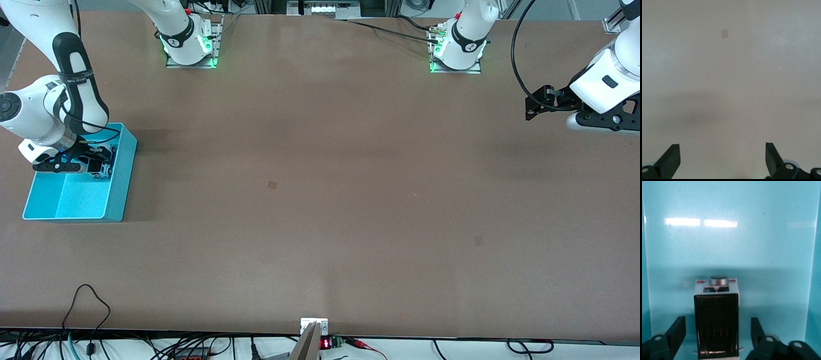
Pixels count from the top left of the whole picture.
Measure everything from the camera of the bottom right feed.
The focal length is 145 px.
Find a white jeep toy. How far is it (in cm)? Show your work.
Pixel: (717, 324)
Edges: (695, 318), (738, 318)
Size in pixels = 738 - 695 = 43 px
Real size: about 4.3 cm
Distance from the camera = focal length * real size / size in pixels = 145 * 4.3 / 43 = 14.5 cm
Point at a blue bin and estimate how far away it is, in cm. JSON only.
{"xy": [728, 244], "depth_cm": 18.2}
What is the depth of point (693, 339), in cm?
19.7
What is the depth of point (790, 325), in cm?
20.7
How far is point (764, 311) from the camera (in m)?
0.20
